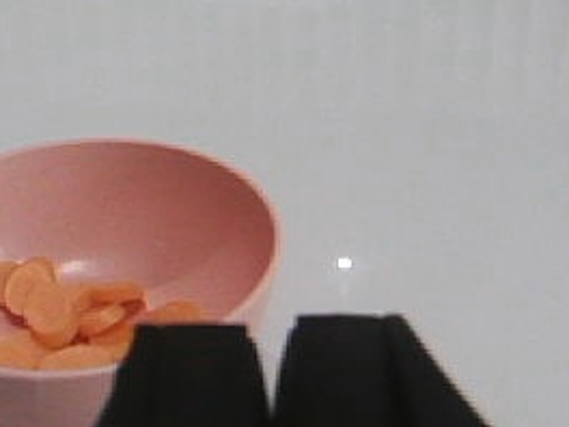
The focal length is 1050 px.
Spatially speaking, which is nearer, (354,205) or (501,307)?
(501,307)

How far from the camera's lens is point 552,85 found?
561mm

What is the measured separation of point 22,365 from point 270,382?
0.280ft

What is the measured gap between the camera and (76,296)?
1.280 feet

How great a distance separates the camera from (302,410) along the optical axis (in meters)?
0.108

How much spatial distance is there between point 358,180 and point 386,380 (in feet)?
1.225

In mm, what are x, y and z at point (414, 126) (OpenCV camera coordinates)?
(65, -43, 523)

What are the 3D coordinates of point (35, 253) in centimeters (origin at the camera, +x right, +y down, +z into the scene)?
(-9.4, 1.5, 40.0)

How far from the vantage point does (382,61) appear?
1.929ft

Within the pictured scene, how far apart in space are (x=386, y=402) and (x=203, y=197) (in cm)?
29.3

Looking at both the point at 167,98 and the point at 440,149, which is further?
the point at 167,98

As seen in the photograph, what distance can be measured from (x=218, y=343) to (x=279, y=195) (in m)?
0.355

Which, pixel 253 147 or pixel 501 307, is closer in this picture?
pixel 501 307

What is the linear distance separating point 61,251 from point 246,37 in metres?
0.251

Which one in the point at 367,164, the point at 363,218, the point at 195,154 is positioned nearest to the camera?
the point at 195,154

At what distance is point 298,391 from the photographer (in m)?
0.112

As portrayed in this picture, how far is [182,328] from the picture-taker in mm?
119

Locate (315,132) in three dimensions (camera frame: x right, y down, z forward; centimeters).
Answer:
(1.6, -4.0, 52.0)

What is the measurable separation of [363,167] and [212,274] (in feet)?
0.406

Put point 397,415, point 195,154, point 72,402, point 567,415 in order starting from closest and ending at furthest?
point 397,415 → point 72,402 → point 567,415 → point 195,154

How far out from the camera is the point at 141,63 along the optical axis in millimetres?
589

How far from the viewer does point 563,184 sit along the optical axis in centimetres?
47.9

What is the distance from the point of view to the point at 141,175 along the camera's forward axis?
1.323ft
